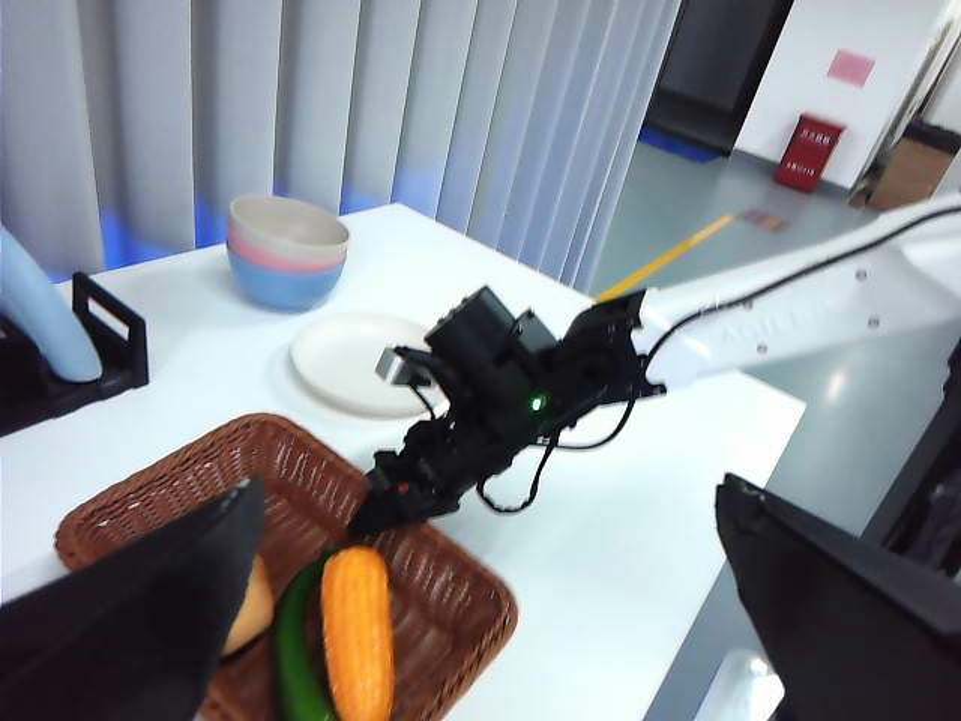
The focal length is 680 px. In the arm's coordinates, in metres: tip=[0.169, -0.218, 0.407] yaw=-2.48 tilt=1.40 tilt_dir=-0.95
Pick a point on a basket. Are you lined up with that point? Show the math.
Basket: at (449, 588)
Spot straight below the gripper: below the image
Gap right in the image ≈ 0.043 m
Gap up in the image ≈ 0.270 m
Image right, in the arm's axes = (cos(yaw), sin(yaw)) = (cos(-2.48), sin(-2.48)) = (-0.789, -0.614)
Image up, in the arm's axes = (-sin(yaw), cos(yaw)) = (0.614, -0.789)
Move = gap right * image right + gap up * image up = 0.043 * (-0.789, -0.614) + 0.270 * (0.614, -0.789) = (0.132, -0.239) m
Target = tip + move = (0.169, -0.218) + (0.132, -0.239) = (0.301, -0.457) m
Length of the move = sqrt(0.132^2 + (-0.239)^2) = 0.273 m
Lined up (within 0.02 m)? 0.273 >= 0.02, so no
